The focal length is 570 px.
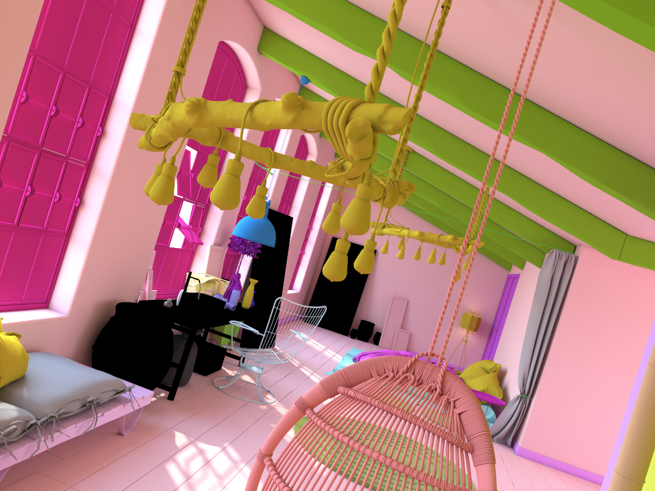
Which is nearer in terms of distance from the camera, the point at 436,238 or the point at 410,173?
the point at 436,238

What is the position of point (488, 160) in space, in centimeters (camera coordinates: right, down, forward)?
(174, -99, 614)

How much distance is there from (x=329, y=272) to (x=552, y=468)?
653 cm

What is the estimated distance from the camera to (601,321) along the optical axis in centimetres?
745

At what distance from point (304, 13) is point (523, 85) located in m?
1.77

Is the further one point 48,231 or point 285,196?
point 285,196

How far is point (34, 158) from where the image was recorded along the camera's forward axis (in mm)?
4019

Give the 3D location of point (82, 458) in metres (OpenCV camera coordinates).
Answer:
(-1.67, 1.41, 3.87)

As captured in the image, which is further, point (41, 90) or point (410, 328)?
point (410, 328)

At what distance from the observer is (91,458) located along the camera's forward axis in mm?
3897

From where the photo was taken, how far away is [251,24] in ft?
20.6

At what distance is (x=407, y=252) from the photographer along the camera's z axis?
13.9 m

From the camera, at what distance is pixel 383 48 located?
5.75 feet

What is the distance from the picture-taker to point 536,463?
292 inches

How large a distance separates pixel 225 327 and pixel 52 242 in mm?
3660

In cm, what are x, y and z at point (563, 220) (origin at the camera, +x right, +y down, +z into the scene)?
(249, -34, 598)

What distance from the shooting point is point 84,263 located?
4.63 m

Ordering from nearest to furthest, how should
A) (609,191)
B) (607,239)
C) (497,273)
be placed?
1. (609,191)
2. (607,239)
3. (497,273)

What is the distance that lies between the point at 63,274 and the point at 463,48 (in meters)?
3.57

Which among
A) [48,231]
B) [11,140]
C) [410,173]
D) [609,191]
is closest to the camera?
[11,140]

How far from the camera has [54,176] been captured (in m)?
4.27

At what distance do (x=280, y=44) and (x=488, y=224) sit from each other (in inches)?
204

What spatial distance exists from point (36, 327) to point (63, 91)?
1.76 m
